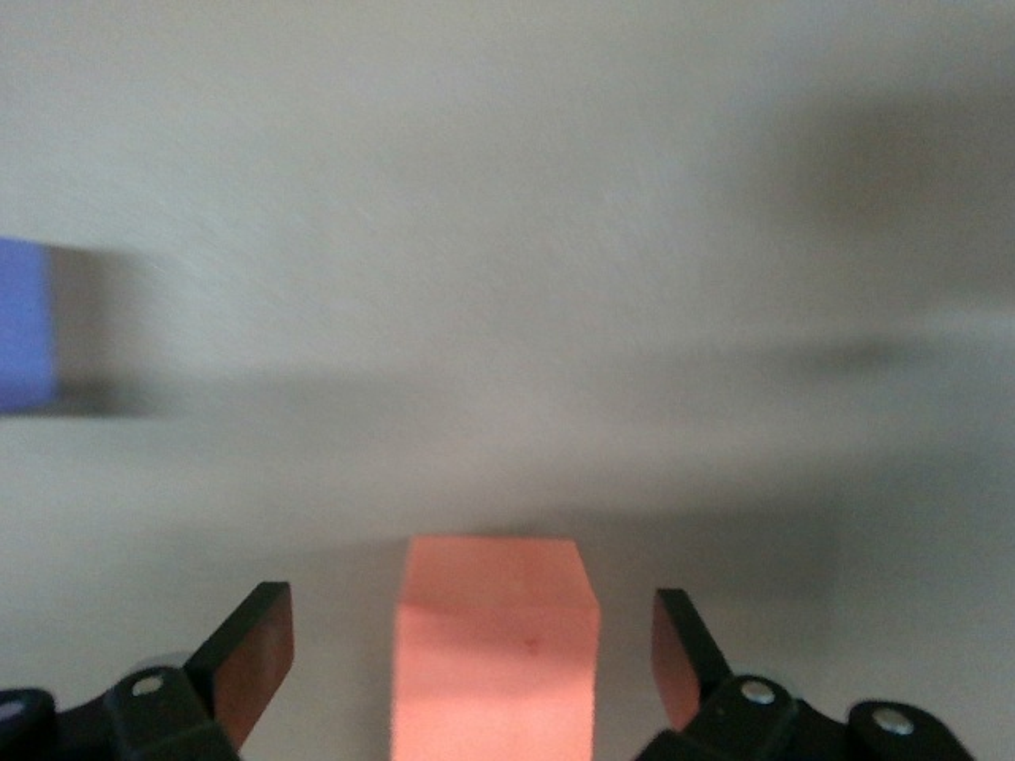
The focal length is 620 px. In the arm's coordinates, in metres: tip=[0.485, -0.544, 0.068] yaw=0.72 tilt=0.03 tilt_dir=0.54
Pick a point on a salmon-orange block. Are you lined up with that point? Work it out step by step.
Salmon-orange block: pixel (494, 650)
Spot straight below the gripper: (476, 588)
Offset right in the picture ≈ 0.005 m
Offset up in the picture ≈ -0.015 m
Picture right, in the arm's axes = (cos(yaw), sin(yaw)) = (cos(0.72), sin(0.72)) = (0.752, 0.659)
Picture up, in the arm's axes = (-sin(yaw), cos(yaw)) = (-0.659, 0.752)
Move = offset right * picture right + offset up * picture up = 0.005 * (0.752, 0.659) + (-0.015) * (-0.659, 0.752) = (0.014, -0.008) m
Target = tip + move = (0.485, -0.544) + (0.014, -0.008) = (0.499, -0.552) m
Length of the move = sqrt(0.014^2 + (-0.008)^2) = 0.016 m
Lined up (within 0.02 m)? 0.016 < 0.02, so yes
